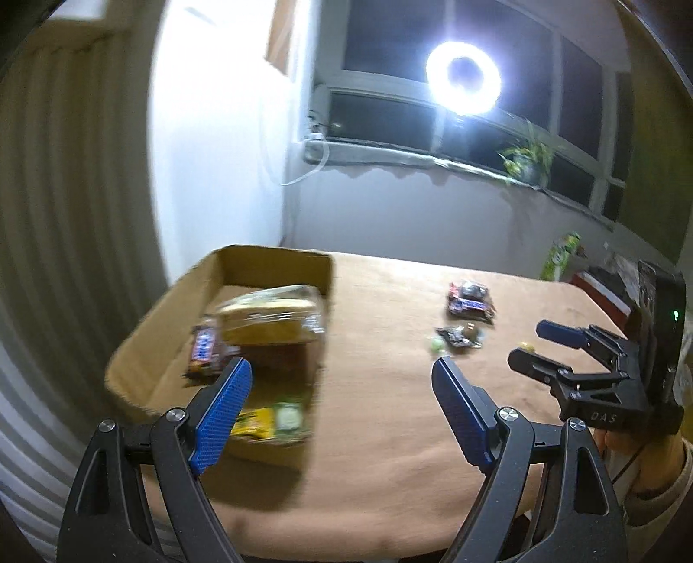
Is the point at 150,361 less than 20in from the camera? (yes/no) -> Yes
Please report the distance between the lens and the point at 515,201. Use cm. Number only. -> 79.8
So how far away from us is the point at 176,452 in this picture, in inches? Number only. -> 2.1
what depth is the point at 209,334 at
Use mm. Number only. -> 246
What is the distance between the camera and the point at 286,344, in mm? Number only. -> 200
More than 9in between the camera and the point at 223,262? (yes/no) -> Yes
